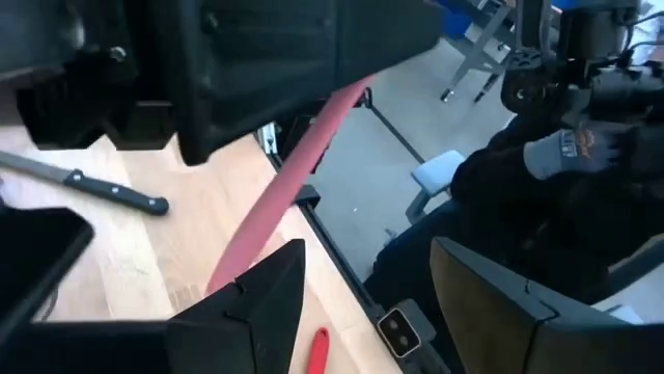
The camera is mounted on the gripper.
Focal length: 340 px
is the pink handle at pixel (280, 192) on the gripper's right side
nope
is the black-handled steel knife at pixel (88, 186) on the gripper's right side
nope
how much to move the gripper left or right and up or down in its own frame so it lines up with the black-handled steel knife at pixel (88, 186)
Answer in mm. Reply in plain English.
Aligning the claw with the black-handled steel knife at pixel (88, 186) in the gripper frame takes 272 mm left and 61 mm down.
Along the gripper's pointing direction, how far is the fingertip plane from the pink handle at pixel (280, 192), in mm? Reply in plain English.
Moving straight along its axis, the tool tip reaches the level of the pink handle at pixel (280, 192) after 11 mm.
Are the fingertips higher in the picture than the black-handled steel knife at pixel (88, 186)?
Nope.
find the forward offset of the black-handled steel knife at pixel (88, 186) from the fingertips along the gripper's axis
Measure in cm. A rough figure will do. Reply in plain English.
The fingertips would come level with the black-handled steel knife at pixel (88, 186) after a forward move of 24 cm.
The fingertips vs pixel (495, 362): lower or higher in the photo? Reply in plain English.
The fingertips are higher in the photo.
